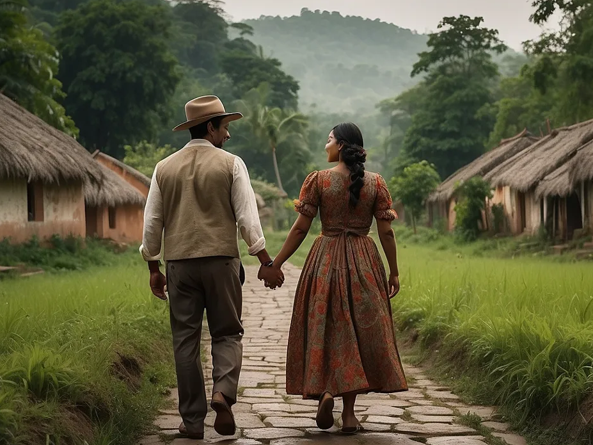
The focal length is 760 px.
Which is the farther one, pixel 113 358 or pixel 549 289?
pixel 549 289

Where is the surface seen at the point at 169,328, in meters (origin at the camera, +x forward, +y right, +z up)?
(7.82, -1.31, -1.08)

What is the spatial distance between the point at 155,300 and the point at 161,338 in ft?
4.24

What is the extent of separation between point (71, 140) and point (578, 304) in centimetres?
1586

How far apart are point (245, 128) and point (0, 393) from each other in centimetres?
4756

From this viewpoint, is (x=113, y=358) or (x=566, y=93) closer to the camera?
(x=113, y=358)

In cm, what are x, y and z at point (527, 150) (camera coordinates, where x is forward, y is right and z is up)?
(2602, 795, 249)

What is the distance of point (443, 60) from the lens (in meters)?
42.7

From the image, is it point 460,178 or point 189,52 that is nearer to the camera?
point 460,178

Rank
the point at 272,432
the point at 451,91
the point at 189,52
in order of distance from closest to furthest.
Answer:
the point at 272,432
the point at 451,91
the point at 189,52

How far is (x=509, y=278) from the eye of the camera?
922cm

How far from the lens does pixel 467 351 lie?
6201 millimetres

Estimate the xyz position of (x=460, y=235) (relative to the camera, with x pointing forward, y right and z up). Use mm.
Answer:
(25317, 5485, -428)

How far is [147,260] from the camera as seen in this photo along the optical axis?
4.88 m

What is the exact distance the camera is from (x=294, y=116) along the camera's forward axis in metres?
47.9

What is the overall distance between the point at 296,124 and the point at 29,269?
1374 inches

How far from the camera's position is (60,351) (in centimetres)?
477

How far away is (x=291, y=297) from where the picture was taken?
40.6 feet

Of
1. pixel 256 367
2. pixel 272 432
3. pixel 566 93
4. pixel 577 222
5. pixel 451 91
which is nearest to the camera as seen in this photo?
pixel 272 432

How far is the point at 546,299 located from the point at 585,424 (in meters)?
2.80

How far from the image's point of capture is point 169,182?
4695 millimetres

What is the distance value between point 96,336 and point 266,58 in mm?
52016

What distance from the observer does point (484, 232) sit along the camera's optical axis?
25.7m
